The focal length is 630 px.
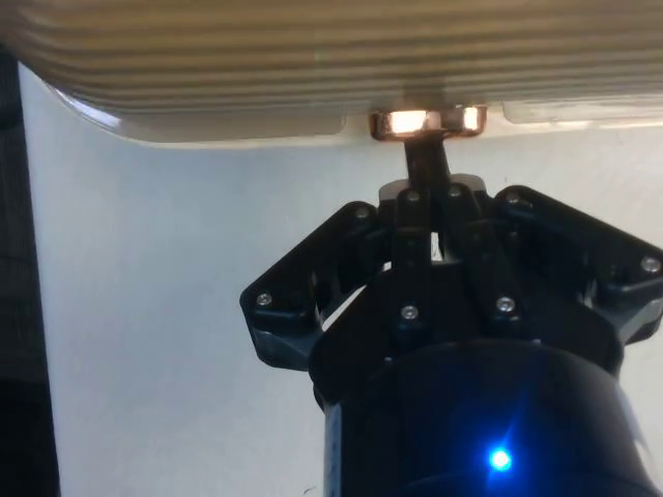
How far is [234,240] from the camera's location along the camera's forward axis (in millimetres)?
467

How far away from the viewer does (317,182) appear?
0.44 m

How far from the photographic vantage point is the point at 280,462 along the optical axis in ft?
1.79

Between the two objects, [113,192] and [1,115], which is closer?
[113,192]

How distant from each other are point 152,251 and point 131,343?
8.6 cm

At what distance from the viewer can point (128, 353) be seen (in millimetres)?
513

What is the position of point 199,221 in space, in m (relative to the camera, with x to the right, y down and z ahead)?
(-0.098, -0.028, 0.463)

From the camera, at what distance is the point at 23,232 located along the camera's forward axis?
1353mm

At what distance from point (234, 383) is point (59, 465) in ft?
0.62

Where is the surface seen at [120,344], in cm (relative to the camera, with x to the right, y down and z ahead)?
(-17.1, 6.8, 51.0)

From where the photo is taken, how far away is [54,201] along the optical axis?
467 mm

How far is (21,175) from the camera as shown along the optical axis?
130.5 centimetres

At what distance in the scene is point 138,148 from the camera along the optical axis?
17.51 inches

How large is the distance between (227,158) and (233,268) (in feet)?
0.28

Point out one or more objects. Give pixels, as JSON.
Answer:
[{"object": "small shiny handle", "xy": [426, 122]}]

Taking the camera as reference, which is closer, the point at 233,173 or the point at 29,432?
the point at 233,173

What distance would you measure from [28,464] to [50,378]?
124.8 centimetres

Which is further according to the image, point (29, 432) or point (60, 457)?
point (29, 432)
